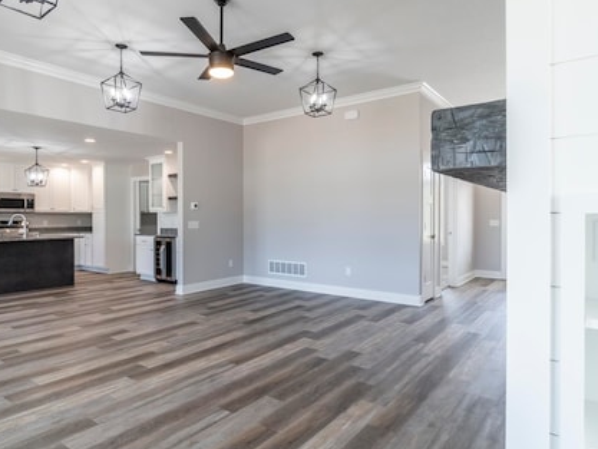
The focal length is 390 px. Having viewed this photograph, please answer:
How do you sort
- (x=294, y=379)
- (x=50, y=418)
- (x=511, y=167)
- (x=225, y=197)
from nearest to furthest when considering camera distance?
1. (x=511, y=167)
2. (x=50, y=418)
3. (x=294, y=379)
4. (x=225, y=197)

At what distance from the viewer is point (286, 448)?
215 centimetres

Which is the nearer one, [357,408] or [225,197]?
[357,408]

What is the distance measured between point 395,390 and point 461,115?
8.09ft

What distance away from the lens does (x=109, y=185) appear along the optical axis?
28.4 ft

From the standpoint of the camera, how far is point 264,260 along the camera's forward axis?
7.01m

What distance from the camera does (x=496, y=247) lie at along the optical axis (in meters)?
8.13

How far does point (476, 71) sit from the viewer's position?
4.94 m

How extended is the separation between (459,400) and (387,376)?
56cm

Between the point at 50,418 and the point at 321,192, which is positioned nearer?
the point at 50,418

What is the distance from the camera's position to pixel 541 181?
0.91 m

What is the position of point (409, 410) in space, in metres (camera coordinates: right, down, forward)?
(0.72, 1.23, 2.62)

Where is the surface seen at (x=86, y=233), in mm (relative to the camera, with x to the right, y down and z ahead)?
(-5437, 217, 9597)

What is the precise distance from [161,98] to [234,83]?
4.22 ft

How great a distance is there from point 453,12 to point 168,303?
16.1ft

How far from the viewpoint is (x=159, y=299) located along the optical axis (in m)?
5.87

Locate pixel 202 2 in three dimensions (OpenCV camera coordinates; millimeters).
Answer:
(-817, -1872, 3189)

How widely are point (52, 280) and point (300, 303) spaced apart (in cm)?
451

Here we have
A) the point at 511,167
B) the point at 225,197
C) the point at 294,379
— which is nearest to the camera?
the point at 511,167

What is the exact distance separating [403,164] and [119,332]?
420 cm

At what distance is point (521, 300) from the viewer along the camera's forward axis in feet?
3.07

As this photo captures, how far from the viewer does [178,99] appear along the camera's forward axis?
5845 mm

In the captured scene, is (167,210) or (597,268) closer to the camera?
(597,268)
